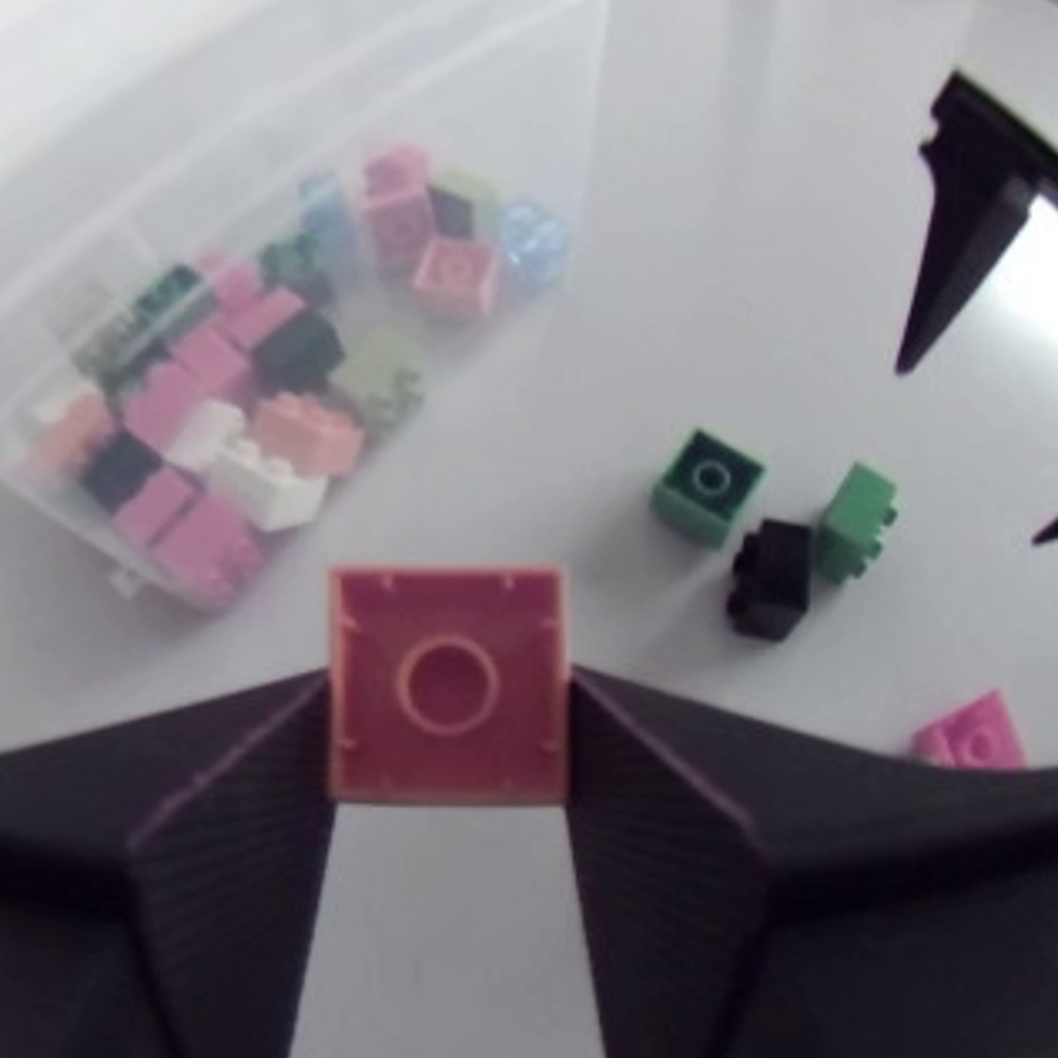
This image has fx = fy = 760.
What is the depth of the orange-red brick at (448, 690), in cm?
10.3
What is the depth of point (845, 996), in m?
0.03
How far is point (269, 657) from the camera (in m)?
0.27
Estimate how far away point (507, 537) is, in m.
0.28
